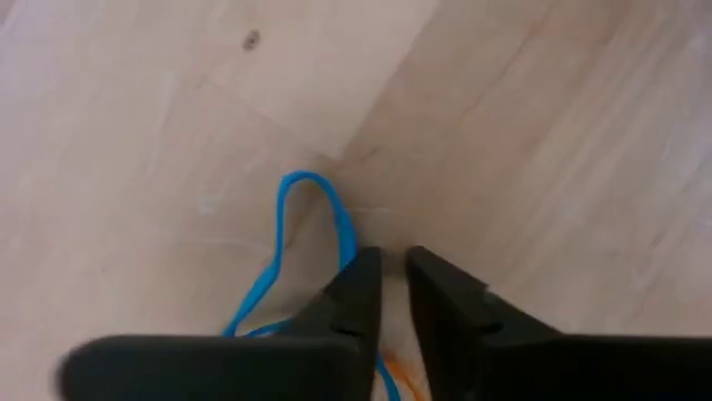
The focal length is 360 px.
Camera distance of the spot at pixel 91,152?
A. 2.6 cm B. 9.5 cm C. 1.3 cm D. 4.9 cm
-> B
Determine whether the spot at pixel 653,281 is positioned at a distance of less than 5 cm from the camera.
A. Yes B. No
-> B
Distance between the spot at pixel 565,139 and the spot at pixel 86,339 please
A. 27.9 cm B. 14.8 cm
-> B
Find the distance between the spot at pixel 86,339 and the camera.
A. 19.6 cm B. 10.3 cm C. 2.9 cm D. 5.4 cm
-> B
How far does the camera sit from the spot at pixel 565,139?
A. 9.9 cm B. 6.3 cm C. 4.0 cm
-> A
